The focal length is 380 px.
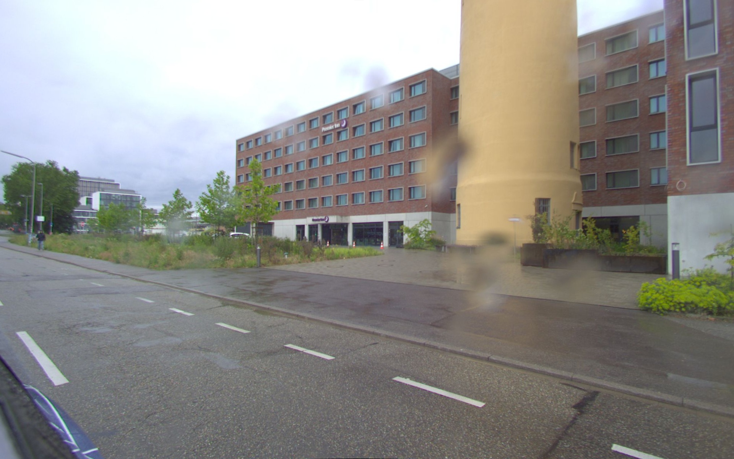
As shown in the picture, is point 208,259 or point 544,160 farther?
point 544,160

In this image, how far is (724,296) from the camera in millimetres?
7362

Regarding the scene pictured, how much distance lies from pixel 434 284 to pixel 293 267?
22.9ft

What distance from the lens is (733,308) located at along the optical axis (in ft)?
24.6

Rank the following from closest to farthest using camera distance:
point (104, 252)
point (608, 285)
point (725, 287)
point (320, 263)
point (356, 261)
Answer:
1. point (725, 287)
2. point (608, 285)
3. point (320, 263)
4. point (356, 261)
5. point (104, 252)

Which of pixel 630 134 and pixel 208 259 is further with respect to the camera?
pixel 630 134

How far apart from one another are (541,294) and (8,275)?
15575mm

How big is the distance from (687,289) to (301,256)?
1583 centimetres

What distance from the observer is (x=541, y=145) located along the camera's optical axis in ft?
83.9

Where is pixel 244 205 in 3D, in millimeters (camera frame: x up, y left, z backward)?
(1434, 7640, -24827)

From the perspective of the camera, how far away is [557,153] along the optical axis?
84.1ft

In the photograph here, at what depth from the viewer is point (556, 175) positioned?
25.6 meters

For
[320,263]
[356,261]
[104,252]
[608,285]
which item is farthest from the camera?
[104,252]

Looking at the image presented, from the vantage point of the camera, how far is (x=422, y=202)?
145 ft

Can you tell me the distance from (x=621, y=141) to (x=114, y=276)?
47678mm

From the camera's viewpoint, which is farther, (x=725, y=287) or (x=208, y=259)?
(x=208, y=259)

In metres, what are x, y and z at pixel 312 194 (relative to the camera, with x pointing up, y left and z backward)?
(5.10, 7.56, -58.51)

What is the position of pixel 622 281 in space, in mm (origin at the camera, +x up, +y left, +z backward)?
(-1444, -7292, -10628)

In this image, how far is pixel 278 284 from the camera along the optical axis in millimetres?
11069

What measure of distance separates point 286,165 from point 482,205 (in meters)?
43.7

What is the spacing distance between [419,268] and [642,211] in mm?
28231

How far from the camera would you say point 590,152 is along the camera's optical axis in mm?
35803

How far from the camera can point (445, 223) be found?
1781 inches
